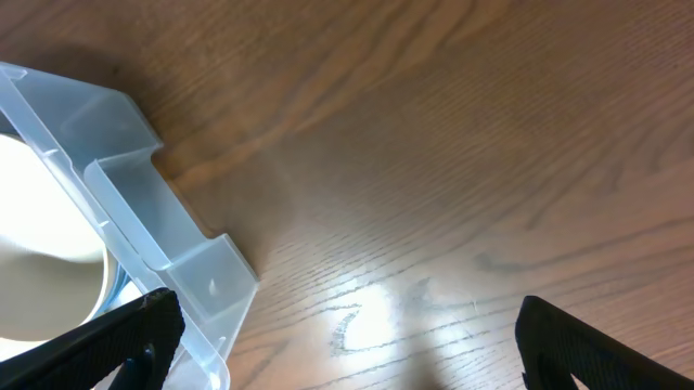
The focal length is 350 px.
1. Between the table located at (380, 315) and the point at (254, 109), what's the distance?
Approximately 23.1 cm.
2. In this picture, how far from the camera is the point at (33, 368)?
Somewhere near 6.1 cm.
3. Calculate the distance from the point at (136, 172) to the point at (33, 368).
They're about 28.3 cm apart.
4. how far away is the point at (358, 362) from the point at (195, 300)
My estimate is 18.2 cm.
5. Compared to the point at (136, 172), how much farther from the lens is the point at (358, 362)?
Close to 5.3 cm.
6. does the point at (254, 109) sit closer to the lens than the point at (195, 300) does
no
